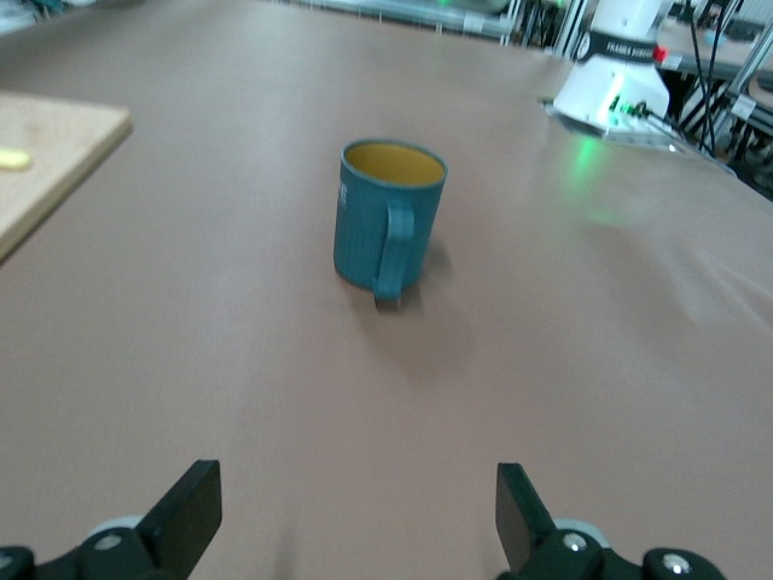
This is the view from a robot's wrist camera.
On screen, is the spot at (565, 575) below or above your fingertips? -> In the photo, the spot at (565, 575) is below the fingertips.
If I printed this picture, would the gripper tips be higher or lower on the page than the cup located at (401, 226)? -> The gripper tips are lower in the picture.
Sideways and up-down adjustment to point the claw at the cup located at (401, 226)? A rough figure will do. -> To center the cup located at (401, 226) on the tool axis, the gripper moves 1in right and 4in up.
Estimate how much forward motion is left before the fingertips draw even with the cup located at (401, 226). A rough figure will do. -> Measured along the approach axis, the fingertips are short of the cup located at (401, 226) by 6in.
